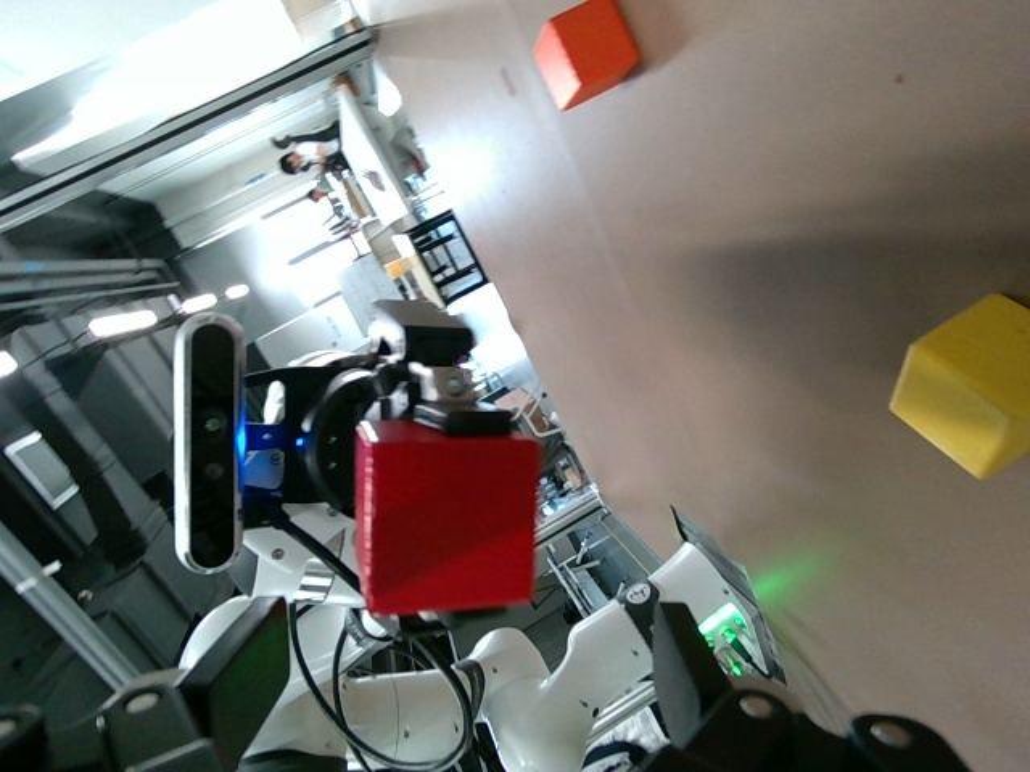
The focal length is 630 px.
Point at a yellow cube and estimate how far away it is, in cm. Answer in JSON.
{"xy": [963, 385], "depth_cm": 24.9}
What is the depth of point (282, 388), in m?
0.31
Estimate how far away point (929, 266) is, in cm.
29.4
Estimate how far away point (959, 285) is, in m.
0.28
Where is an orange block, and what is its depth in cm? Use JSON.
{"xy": [585, 52], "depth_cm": 41.7}
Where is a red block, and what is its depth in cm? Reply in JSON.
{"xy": [444, 502], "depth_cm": 21.1}
